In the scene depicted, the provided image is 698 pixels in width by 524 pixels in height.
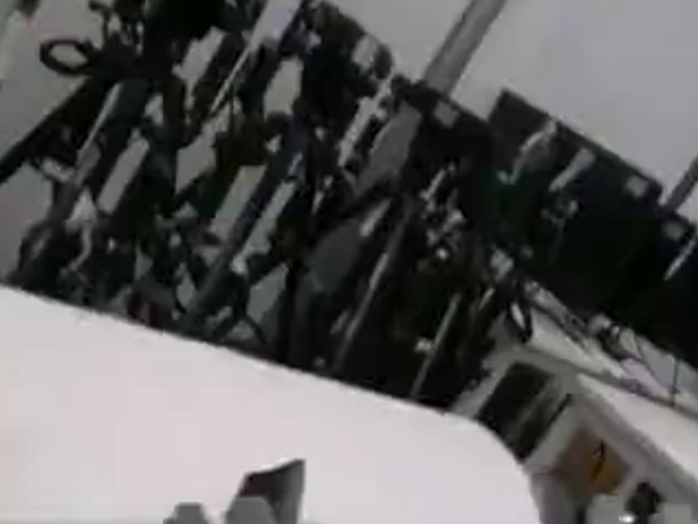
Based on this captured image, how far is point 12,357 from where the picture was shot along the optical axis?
15.62 inches

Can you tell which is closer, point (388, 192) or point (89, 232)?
point (89, 232)

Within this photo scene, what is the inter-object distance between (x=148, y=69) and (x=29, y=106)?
0.401 m

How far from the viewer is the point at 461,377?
1.494 meters

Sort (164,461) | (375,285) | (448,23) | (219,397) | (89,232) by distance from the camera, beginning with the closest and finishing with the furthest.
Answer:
(164,461)
(219,397)
(89,232)
(375,285)
(448,23)

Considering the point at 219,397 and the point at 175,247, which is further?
the point at 175,247

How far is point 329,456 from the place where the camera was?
19.79 inches

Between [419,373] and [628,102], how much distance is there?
1.308 meters

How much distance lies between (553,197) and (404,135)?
0.323 metres

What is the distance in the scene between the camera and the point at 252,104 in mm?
1044

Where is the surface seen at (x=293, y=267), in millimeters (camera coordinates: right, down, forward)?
(-98, 11, 1324)

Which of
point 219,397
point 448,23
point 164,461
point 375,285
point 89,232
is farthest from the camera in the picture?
point 448,23

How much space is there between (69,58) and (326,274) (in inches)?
26.85

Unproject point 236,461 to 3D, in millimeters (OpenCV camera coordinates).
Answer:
(-67, 120, 433)

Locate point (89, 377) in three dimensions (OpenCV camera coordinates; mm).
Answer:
(-151, 67, 424)

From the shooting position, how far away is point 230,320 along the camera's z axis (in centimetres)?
123.9

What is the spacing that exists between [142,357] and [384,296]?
922 mm

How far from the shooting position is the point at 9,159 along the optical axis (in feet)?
3.580

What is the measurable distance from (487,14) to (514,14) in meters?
0.097

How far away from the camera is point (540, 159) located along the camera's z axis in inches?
70.28

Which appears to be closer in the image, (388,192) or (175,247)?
(175,247)

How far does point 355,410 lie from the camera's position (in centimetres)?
60.5

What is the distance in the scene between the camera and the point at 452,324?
1487 millimetres
